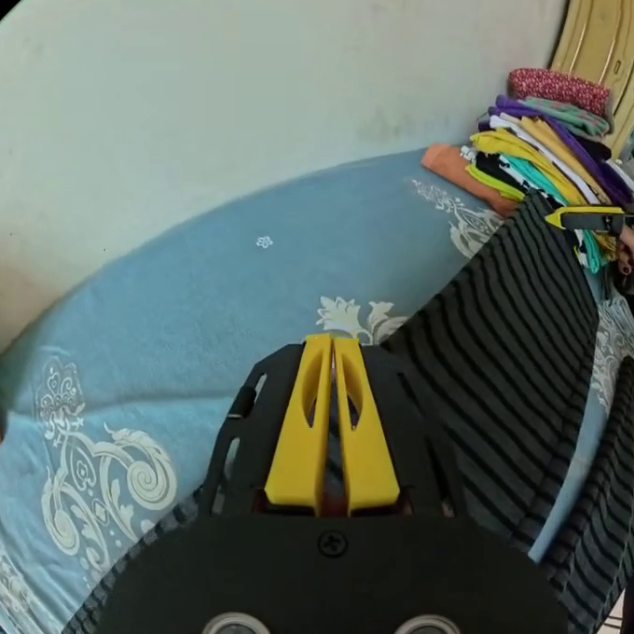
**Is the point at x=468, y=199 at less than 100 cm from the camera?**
Yes

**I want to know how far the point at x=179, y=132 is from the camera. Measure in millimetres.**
357 mm

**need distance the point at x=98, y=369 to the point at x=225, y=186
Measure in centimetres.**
40.9 cm

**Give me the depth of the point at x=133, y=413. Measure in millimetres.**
284 mm

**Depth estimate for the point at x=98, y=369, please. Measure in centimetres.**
31.1 cm

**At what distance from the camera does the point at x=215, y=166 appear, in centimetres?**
44.8 cm

